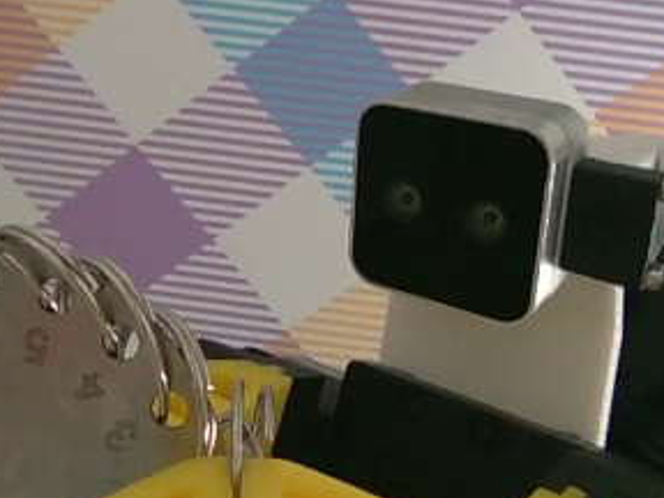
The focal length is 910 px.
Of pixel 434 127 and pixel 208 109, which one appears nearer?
pixel 434 127

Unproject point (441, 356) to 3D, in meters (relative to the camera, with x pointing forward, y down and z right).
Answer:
(0.202, 0.023, 0.023)

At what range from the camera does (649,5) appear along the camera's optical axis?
0.611 meters

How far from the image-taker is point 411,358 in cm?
20.5

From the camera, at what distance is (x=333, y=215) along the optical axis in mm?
651

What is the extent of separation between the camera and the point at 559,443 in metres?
0.182

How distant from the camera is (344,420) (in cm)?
20.2

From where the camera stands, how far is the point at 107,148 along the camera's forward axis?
2.070ft

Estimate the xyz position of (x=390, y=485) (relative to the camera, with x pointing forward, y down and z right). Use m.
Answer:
(0.194, 0.048, 0.012)

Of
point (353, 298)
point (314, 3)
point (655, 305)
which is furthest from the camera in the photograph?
point (353, 298)

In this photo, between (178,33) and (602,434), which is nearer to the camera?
(602,434)

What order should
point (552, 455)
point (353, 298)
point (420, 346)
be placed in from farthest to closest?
point (353, 298)
point (420, 346)
point (552, 455)

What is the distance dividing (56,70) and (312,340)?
26.9cm

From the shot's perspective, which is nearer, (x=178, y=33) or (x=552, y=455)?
(x=552, y=455)

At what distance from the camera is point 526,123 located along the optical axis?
0.177 m

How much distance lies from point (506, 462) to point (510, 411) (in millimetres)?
14

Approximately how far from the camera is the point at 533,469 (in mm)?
182

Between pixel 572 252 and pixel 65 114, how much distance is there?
1.660 feet

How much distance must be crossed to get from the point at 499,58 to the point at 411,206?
45.8cm

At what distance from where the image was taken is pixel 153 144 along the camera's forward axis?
24.84 inches

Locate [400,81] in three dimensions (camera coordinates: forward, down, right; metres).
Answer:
(0.623, -0.115, 0.046)

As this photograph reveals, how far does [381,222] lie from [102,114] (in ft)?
1.547

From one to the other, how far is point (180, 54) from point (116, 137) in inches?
2.98
